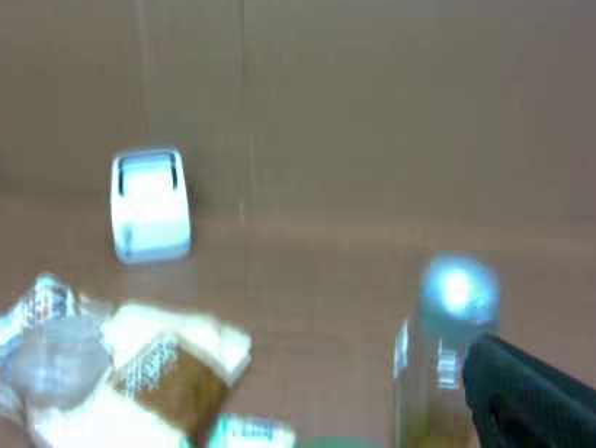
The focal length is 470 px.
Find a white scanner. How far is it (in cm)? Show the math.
Location: (151, 232)
Edges: (111, 208), (186, 200)
Span in the image = √((186 − 111)² + (208 − 200)²) = 75 px
Physical span ≈ 8.7 cm
Distance = focal length × physical span / span in the image = 470 × 8.7 / 75 = 54.5 cm
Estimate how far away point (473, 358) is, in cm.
9.1
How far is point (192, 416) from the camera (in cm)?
30.1
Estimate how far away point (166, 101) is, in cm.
64.9
